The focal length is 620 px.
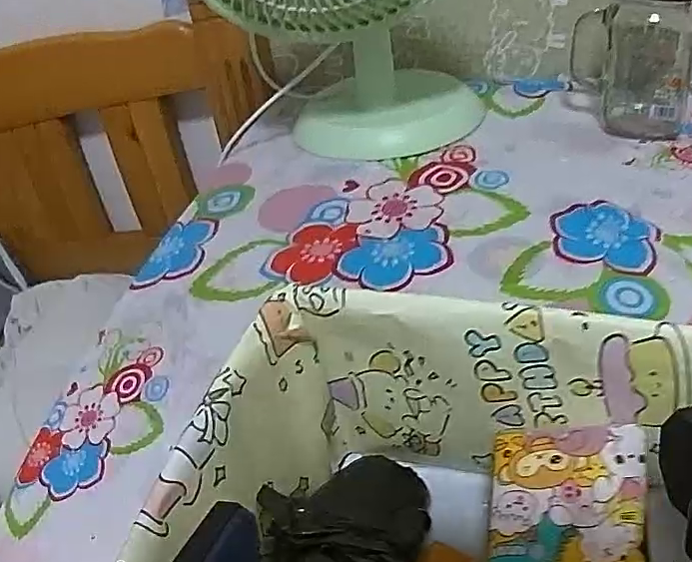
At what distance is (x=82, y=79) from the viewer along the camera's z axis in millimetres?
683

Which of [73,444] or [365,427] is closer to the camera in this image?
[365,427]

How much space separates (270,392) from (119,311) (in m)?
0.232

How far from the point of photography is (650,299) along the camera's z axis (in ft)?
1.051

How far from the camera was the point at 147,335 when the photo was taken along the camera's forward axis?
37.3cm

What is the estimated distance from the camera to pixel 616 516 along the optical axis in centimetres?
16.1

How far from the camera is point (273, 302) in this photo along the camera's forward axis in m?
0.212

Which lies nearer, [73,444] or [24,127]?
[73,444]

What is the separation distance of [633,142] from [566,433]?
0.370m

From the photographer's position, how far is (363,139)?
0.503 metres

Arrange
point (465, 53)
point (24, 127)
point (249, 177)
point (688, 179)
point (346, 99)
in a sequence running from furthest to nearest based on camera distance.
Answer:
point (24, 127)
point (465, 53)
point (346, 99)
point (249, 177)
point (688, 179)

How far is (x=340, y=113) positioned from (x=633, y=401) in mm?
413

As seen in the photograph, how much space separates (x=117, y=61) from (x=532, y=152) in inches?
19.18

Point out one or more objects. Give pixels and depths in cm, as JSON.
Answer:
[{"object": "desk", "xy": [665, 204], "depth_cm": 39.4}, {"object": "box", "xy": [285, 365], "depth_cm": 21.3}]

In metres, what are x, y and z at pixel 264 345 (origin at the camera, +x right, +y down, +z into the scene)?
(-0.028, 0.021, 0.204)

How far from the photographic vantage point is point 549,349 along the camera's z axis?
0.189 metres

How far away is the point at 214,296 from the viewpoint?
0.392m

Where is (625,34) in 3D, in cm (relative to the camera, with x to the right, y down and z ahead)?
(21.3, -20.5, 42.8)
